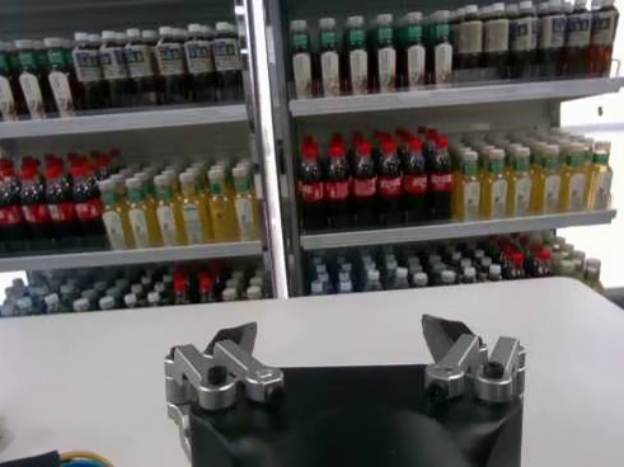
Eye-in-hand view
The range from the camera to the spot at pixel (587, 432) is 14 in.
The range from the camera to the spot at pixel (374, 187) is 45 in.
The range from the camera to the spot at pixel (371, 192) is 45 in.
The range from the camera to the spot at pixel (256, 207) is 46 in.
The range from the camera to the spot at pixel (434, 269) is 49 in.
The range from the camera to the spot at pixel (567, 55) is 43 in.
